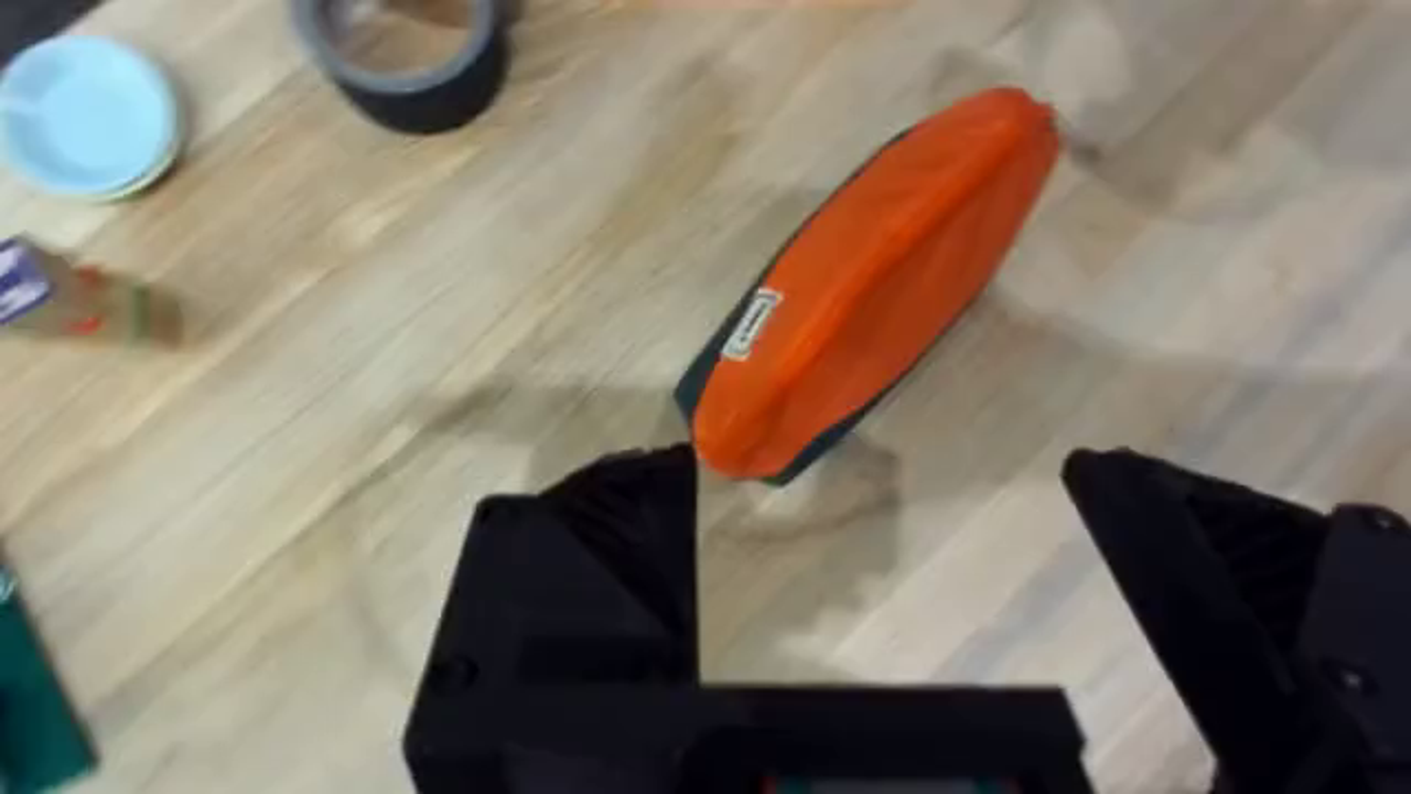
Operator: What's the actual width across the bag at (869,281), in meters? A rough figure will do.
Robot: 0.09m
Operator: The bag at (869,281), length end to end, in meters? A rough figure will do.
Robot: 0.22m
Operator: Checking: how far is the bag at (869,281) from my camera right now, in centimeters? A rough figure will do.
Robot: 34cm
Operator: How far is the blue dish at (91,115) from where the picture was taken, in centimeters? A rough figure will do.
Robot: 39cm
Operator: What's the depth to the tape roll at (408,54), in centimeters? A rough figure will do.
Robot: 42cm
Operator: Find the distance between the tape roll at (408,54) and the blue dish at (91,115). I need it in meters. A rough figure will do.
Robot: 0.15m
